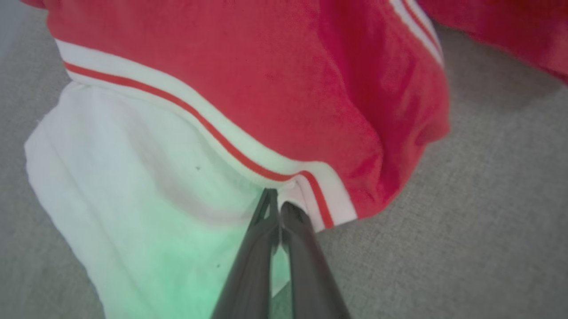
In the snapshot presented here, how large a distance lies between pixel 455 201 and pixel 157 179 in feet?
0.445

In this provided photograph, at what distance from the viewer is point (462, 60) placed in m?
0.098

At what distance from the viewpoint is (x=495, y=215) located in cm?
9.1

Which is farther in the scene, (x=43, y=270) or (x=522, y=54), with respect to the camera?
(x=43, y=270)

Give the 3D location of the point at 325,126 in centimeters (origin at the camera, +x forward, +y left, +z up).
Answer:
(9.7, -1.9, 1.2)

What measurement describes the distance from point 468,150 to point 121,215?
0.164m

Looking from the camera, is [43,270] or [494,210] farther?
[43,270]

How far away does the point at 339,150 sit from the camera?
0.095m

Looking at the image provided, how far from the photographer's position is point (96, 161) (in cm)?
10.8

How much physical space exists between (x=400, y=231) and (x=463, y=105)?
0.064 m

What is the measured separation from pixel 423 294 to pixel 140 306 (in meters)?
0.132

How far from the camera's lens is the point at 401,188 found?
0.093 meters

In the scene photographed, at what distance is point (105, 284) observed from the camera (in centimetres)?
10.7

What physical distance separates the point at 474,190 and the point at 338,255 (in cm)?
6.6

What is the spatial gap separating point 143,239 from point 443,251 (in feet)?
0.446

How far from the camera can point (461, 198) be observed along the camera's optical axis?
0.304 ft

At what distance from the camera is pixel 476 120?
0.095 meters

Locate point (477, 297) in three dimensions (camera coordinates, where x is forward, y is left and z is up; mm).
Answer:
(89, -84, -62)

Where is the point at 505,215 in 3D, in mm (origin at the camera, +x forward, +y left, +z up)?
(91, -97, -27)

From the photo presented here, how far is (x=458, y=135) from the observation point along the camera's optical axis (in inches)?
3.75

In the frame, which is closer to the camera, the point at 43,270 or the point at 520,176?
the point at 520,176
